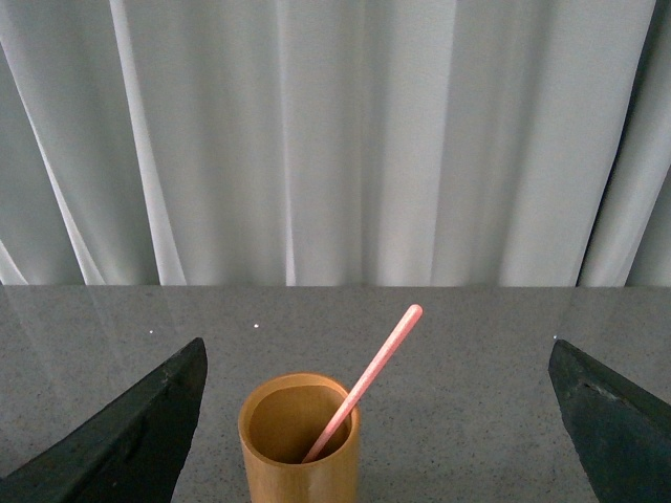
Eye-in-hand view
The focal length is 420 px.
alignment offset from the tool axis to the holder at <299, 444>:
Left 0.04 m / down 0.23 m
